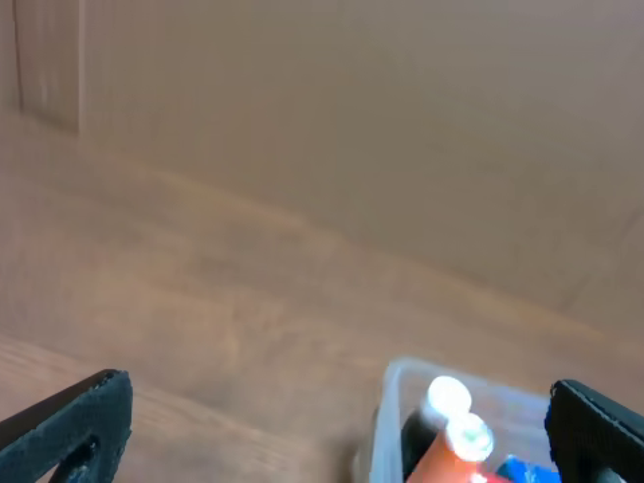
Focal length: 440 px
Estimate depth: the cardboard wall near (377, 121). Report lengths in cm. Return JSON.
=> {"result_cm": 59.7}
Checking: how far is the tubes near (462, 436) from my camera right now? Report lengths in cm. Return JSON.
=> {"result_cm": 23.8}
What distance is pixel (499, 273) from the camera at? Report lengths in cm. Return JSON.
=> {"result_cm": 67.3}
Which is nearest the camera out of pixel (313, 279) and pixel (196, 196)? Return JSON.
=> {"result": "pixel (313, 279)"}
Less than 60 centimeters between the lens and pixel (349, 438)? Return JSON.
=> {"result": true}
